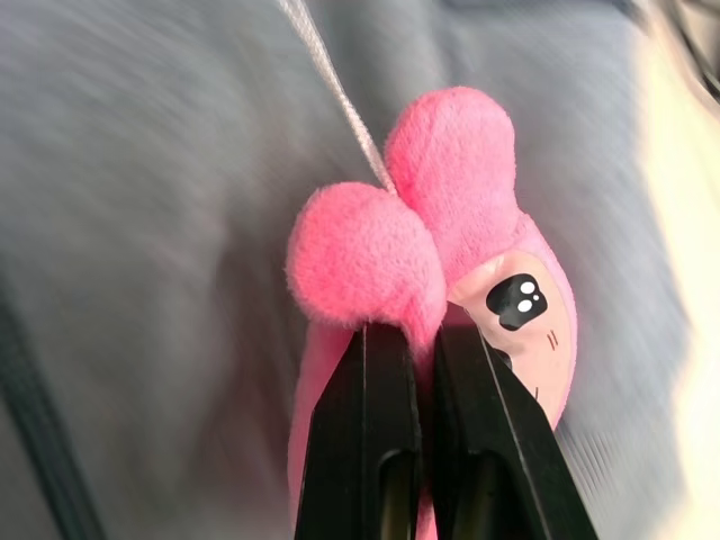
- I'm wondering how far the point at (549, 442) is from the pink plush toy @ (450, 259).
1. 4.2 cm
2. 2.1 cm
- 1.
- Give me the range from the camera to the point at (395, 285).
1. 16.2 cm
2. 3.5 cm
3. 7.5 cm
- 3.
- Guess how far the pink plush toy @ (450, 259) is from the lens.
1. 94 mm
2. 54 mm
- 1.
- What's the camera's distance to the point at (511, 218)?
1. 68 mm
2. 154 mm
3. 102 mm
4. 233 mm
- 3.
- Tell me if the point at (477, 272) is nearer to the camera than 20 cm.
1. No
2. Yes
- 2.
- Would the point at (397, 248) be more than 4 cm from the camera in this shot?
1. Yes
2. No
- 1.
